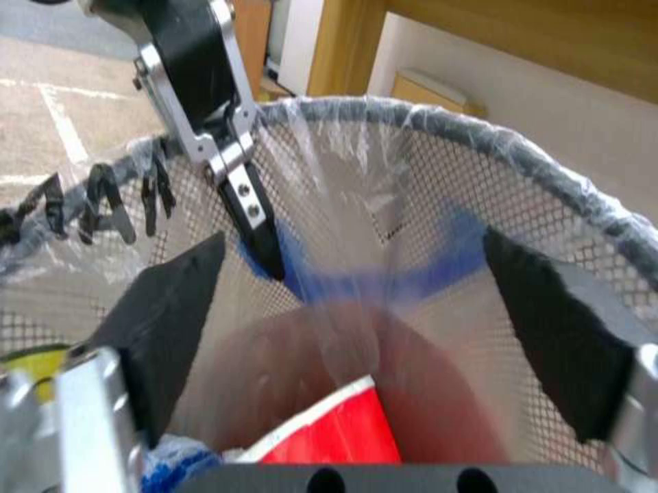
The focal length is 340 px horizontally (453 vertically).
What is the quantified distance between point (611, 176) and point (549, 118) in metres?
0.23

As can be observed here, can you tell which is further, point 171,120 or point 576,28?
point 576,28

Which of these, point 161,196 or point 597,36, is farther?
point 597,36

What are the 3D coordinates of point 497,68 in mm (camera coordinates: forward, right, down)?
(1258, 632, -506)

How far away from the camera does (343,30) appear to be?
1442mm

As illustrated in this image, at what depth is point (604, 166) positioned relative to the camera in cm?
104.1

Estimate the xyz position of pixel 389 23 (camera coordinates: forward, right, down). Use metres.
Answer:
(1.614, 0.288, -0.810)

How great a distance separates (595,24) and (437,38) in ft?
1.93

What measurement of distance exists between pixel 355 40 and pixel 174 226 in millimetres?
1505

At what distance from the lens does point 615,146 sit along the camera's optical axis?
1019 millimetres

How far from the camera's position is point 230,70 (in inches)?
6.19

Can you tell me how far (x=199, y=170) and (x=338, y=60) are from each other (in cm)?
143.6

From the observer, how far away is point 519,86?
1.20m

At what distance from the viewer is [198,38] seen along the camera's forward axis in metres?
0.14

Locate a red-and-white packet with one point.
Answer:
[336,432]

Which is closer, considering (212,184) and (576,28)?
(212,184)

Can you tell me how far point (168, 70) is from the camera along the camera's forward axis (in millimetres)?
144

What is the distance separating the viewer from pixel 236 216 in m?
0.19
